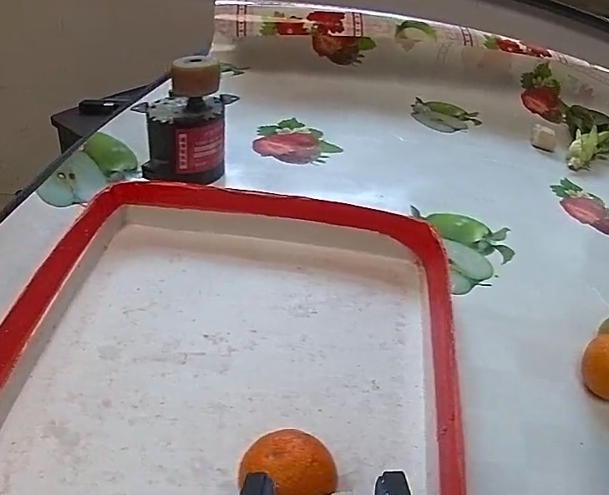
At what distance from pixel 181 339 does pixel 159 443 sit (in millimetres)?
60

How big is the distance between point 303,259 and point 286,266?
13 millimetres

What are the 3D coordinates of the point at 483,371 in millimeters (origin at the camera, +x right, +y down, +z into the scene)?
(93, 62, 250)

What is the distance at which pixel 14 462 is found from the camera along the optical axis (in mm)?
183

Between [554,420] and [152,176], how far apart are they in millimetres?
299

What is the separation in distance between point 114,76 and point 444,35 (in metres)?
1.215

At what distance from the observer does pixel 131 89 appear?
1.447 metres

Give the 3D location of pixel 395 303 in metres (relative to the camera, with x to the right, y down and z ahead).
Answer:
(0.051, 0.031, 0.283)

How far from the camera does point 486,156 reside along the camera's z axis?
465 mm

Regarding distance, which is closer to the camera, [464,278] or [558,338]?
[558,338]

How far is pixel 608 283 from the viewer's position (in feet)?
1.071

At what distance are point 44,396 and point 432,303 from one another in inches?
7.96

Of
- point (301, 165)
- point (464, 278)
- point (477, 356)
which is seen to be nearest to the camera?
point (477, 356)

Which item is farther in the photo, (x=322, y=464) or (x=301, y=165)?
(x=301, y=165)

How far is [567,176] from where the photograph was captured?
463 mm

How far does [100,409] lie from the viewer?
0.210m

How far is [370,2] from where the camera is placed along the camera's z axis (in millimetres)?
1240

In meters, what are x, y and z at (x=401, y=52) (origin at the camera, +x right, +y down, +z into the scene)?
(0.115, -0.246, 0.601)

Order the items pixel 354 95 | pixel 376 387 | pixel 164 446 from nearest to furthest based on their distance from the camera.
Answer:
pixel 164 446 → pixel 376 387 → pixel 354 95

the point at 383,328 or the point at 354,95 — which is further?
the point at 354,95

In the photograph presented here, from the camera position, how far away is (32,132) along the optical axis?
1601 mm

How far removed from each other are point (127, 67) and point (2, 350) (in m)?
1.424

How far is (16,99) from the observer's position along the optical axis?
152.3 centimetres
